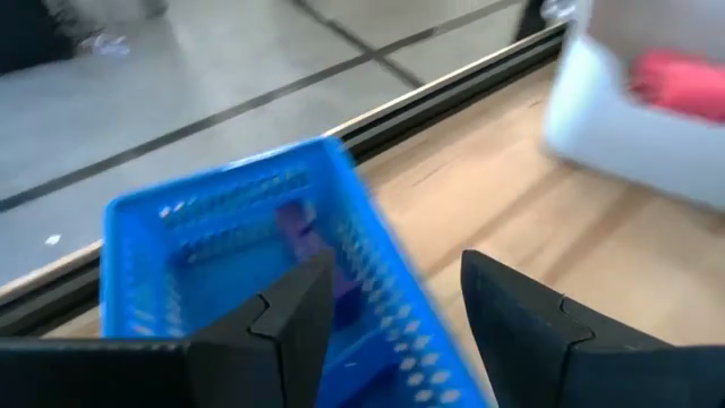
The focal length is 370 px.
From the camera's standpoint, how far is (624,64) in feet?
1.013

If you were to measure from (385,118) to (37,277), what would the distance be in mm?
230

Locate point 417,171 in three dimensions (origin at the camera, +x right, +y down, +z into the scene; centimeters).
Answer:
(3.7, -2.5, 25.8)

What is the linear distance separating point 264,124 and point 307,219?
1.531 metres

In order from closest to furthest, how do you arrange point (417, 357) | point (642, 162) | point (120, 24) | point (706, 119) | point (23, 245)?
1. point (417, 357)
2. point (706, 119)
3. point (642, 162)
4. point (23, 245)
5. point (120, 24)

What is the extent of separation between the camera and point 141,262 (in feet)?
0.562

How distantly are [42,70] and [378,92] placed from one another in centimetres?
184.3

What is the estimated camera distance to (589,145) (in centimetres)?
24.5

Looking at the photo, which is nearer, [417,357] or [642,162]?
[417,357]

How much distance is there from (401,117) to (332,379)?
19.2 centimetres

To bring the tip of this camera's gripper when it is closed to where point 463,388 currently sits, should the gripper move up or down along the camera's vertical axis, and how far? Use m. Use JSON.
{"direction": "down", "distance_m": 0.041}

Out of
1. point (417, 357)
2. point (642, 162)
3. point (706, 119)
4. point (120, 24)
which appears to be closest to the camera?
point (417, 357)

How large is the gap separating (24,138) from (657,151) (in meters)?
2.198

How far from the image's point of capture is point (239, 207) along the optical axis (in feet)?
0.650

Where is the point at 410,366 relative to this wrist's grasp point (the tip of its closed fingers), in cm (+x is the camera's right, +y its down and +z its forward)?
(0.9, 4.7, 4.2)

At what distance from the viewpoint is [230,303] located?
194 mm

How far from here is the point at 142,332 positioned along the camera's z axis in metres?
0.150

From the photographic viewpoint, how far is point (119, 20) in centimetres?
228.3

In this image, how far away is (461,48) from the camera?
2048 mm

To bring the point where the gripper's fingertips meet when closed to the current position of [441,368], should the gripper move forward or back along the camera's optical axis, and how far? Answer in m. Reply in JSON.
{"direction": "forward", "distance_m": 0.020}

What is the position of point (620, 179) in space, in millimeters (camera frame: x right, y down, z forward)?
(174, -18, 247)

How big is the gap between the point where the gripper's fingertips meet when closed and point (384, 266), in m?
0.050

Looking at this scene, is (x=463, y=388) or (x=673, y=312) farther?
(x=673, y=312)

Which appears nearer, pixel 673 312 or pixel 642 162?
pixel 673 312

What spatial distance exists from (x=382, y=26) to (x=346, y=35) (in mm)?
247

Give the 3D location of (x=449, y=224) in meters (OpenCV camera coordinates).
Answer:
(0.052, 0.011, 0.228)

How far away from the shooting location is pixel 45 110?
173.7 cm
